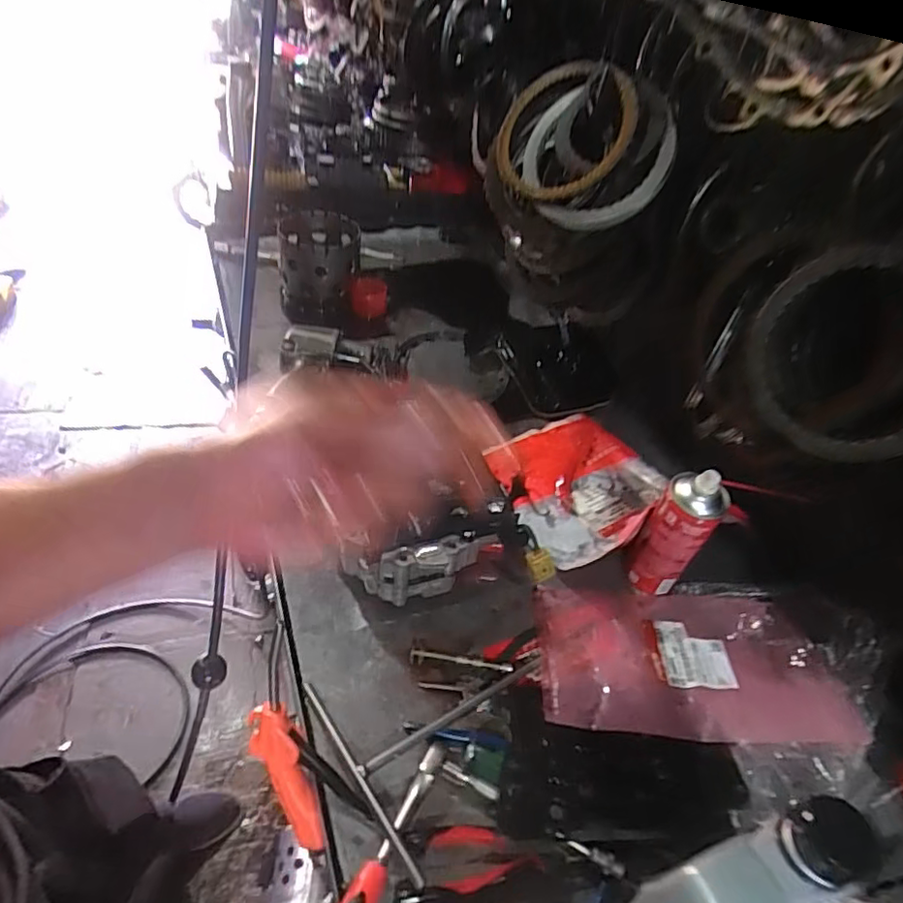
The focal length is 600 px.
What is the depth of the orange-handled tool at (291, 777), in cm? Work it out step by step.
Opposite edges: (265, 702), (316, 853)
Physical size across the line of sight ≈ 13.3 cm
Apparent size = √((316 - 265)² + (853 - 702)²) = 159 px
Distance = focal length × physical size / apparent size = 600 × 13.3 / 159 = 50.2 cm
